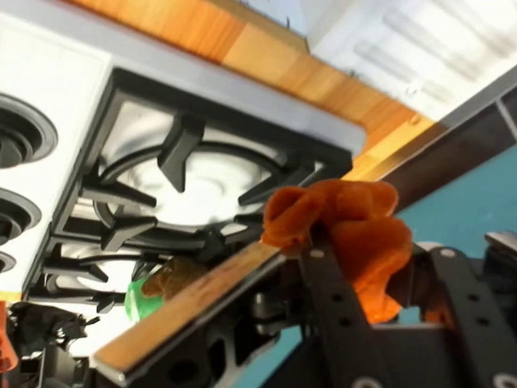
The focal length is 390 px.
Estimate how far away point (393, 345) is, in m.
0.087
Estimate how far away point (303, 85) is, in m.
0.201
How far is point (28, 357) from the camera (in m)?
2.301
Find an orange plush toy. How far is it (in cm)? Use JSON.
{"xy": [368, 237], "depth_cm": 13.4}
